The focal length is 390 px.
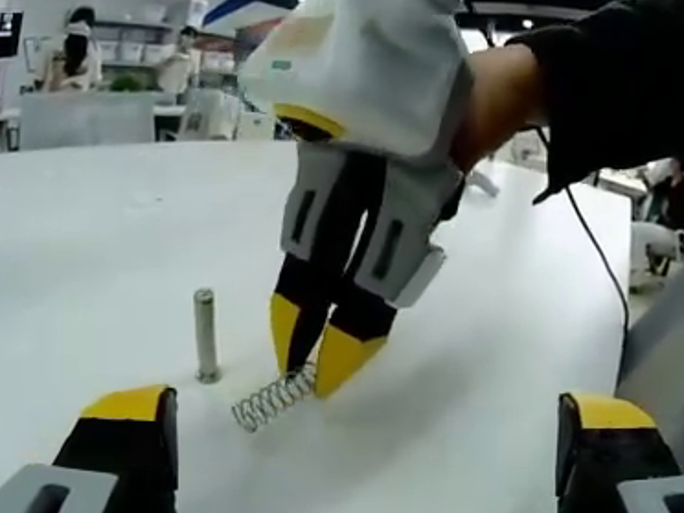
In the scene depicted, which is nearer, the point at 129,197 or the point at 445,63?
the point at 445,63

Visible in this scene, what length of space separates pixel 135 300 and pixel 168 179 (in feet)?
1.489

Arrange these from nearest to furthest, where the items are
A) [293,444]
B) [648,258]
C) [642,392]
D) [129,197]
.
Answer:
[293,444] < [642,392] < [129,197] < [648,258]

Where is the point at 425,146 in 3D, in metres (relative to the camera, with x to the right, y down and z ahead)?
(0.029, -0.039, 0.132)

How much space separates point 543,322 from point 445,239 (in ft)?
0.743

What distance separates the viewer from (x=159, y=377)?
0.699 ft

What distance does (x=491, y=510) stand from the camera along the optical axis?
152mm

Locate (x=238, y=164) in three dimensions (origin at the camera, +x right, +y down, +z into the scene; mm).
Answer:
(-254, -216, 902)

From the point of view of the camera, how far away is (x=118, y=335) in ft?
0.789

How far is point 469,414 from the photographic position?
22.0 cm

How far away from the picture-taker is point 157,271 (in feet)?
1.107

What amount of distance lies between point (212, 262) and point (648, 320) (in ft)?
1.460

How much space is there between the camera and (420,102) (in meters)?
0.123

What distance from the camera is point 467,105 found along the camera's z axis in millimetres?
161

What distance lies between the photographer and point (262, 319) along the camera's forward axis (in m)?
0.295

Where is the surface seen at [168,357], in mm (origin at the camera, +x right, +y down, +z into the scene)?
(-114, 68, 233)

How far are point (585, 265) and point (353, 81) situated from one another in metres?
0.552

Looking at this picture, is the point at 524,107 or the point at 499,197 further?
the point at 499,197

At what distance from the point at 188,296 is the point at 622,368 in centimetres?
39.9

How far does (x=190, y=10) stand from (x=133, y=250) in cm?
475.3

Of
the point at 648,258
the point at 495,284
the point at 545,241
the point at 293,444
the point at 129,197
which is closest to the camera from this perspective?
the point at 293,444

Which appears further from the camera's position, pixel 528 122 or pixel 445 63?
pixel 528 122

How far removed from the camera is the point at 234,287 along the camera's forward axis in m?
0.336
